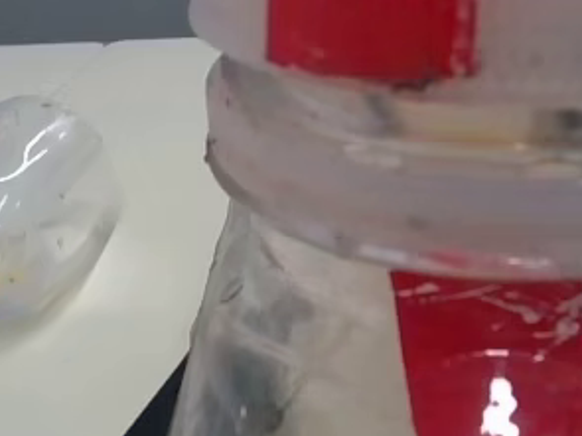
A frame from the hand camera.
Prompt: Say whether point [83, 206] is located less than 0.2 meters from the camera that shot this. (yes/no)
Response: No

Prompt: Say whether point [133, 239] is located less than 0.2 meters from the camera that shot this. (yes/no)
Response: No

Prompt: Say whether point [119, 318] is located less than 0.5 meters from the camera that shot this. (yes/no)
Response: Yes

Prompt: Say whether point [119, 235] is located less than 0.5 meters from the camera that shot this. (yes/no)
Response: Yes

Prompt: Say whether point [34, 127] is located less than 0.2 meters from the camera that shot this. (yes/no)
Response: No

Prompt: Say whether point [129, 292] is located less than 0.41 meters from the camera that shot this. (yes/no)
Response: Yes

